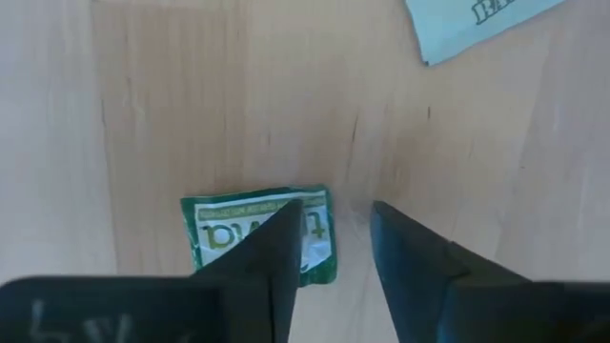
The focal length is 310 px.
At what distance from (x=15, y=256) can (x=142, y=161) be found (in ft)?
0.195

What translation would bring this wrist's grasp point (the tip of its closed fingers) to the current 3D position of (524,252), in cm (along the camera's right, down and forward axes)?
(6.9, 1.1, 0.1)

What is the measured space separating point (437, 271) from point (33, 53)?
121 millimetres

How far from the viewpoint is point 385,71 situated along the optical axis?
9.3 cm

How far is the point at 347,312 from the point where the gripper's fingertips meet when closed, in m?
0.034

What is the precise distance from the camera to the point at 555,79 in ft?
0.309

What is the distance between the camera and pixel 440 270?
6.3 cm

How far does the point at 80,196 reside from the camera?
0.098 m

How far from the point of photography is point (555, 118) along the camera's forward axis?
0.098 m

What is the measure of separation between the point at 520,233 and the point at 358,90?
7.7cm

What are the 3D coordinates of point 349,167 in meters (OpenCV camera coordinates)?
(0.015, -0.001, 0.100)

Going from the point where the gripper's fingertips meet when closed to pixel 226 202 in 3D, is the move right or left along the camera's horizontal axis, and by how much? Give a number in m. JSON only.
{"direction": "left", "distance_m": 0.035}

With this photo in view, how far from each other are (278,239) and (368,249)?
0.143 ft

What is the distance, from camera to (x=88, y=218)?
100 millimetres

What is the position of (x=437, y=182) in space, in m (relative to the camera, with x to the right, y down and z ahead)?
(0.044, 0.004, 0.102)

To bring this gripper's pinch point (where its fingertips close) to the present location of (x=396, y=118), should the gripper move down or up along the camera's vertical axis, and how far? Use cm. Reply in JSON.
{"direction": "up", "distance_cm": 3.5}

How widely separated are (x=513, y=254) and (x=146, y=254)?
0.129m

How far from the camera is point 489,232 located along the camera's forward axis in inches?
4.25

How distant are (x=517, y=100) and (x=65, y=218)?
14.9cm

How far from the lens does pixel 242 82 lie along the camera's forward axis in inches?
3.59

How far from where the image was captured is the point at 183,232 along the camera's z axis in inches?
4.00

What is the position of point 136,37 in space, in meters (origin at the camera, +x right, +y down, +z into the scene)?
(-0.048, -0.038, 0.088)
